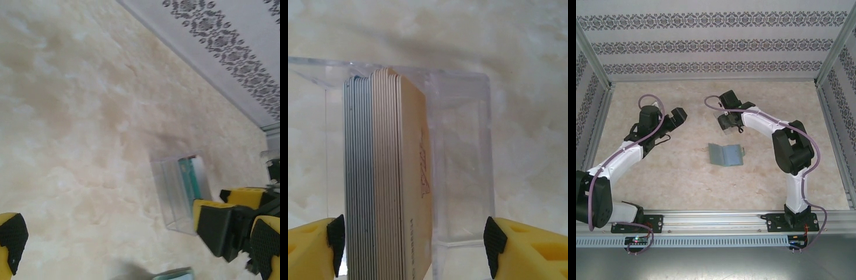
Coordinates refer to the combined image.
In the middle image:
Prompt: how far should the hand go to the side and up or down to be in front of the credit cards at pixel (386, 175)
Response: The alignment correction needed for the credit cards at pixel (386, 175) in the gripper's own frame is 1.0 cm to the left and 2.6 cm up.

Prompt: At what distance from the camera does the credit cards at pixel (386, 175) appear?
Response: Along the camera's viewing axis, the credit cards at pixel (386, 175) are 8.2 cm out.

